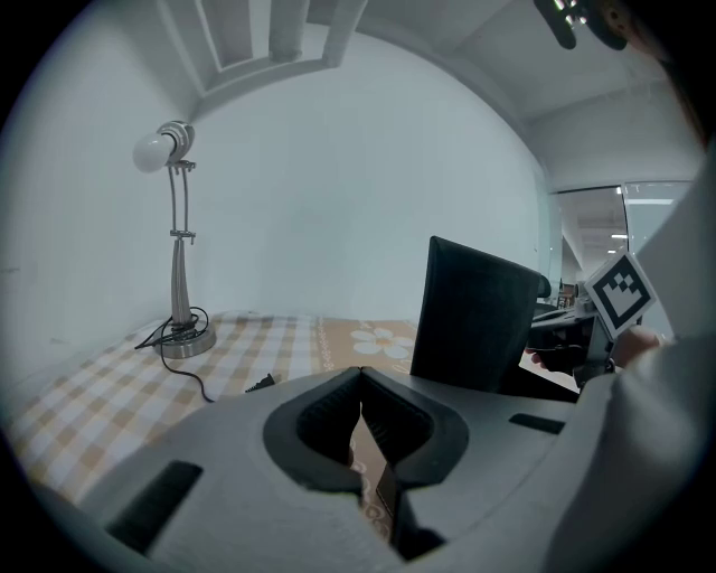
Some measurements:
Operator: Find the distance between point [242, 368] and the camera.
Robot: around 25.7 cm
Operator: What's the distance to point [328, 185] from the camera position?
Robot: around 50.7 cm
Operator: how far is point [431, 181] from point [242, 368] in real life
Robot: around 87.8 cm
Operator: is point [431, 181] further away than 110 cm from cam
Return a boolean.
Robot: false
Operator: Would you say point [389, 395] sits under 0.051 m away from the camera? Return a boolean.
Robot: false
